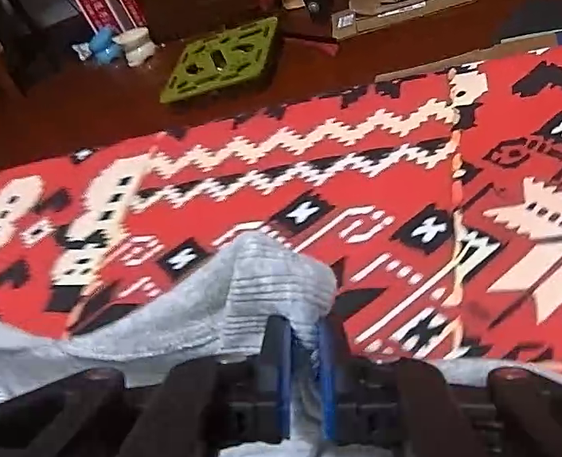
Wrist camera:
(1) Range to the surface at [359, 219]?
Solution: Estimated at 12.1 inches.
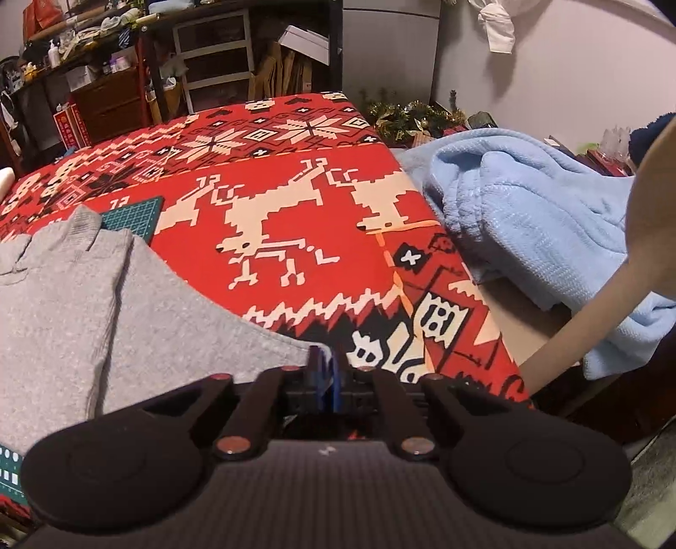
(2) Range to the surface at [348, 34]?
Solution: Estimated at 46.8 inches.
